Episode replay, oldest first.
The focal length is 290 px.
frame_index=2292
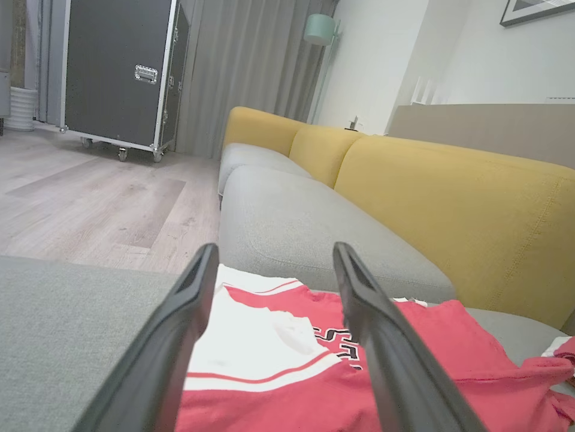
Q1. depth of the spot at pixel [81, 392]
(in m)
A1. Somewhere near 0.19 m.

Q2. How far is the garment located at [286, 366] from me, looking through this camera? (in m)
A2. I'd estimate 0.24 m.

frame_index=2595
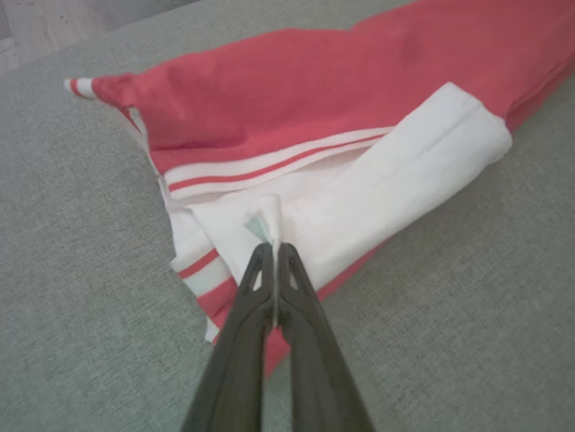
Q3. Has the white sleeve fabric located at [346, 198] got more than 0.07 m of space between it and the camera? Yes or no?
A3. yes

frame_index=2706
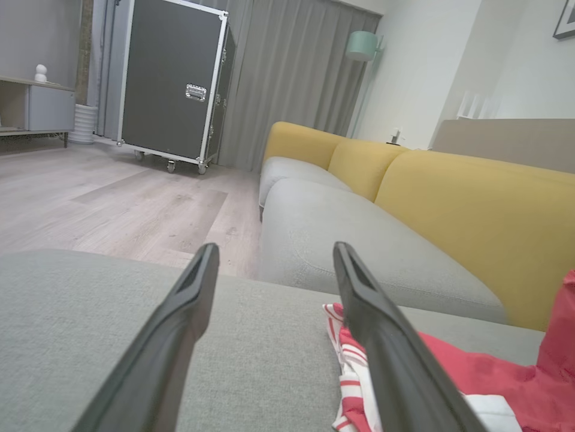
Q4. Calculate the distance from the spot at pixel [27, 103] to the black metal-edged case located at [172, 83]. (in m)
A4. I'd say 1.01 m.

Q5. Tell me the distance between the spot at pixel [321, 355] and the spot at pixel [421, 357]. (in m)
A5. 0.26 m

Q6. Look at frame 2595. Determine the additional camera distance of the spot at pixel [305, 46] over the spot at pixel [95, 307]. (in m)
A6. by 0.03 m

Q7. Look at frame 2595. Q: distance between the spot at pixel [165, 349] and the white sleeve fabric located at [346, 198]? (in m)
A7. Just about 0.10 m.

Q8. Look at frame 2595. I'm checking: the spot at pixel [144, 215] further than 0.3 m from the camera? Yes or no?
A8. no

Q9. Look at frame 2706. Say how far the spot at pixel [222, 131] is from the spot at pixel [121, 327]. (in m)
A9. ~3.44 m

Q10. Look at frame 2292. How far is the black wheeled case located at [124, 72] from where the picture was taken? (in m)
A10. About 2.13 m.

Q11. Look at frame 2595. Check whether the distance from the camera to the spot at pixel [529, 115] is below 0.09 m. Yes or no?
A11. no

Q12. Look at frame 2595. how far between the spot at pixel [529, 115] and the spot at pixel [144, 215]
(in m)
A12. ~0.24 m

